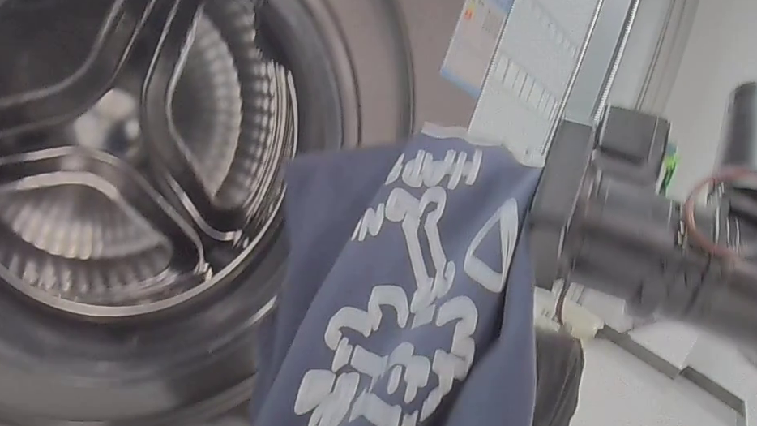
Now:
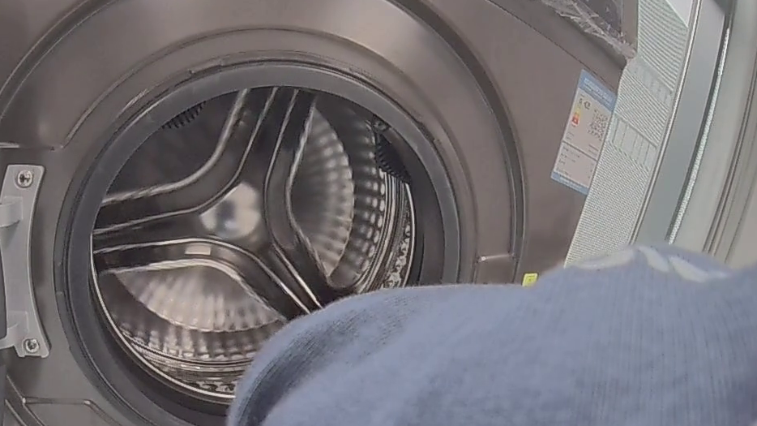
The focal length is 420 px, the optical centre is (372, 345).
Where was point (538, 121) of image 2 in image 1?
[428, 12]
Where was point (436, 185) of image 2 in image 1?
[315, 65]
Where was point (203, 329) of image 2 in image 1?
[80, 258]
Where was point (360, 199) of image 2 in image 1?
[248, 118]
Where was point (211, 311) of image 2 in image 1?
[89, 239]
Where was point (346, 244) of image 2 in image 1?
[233, 161]
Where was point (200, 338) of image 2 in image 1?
[78, 268]
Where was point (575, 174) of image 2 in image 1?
[465, 72]
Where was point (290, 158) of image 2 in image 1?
[172, 64]
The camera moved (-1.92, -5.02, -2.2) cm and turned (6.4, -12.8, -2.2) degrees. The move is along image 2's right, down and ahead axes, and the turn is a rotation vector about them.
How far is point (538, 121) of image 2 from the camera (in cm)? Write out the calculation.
In image 1: (428, 12)
Lens distortion: too large to triangulate
Estimated depth: about 33.3 cm
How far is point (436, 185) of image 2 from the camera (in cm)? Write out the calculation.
In image 1: (315, 65)
Lens distortion: too large to triangulate
Estimated depth: about 32.6 cm
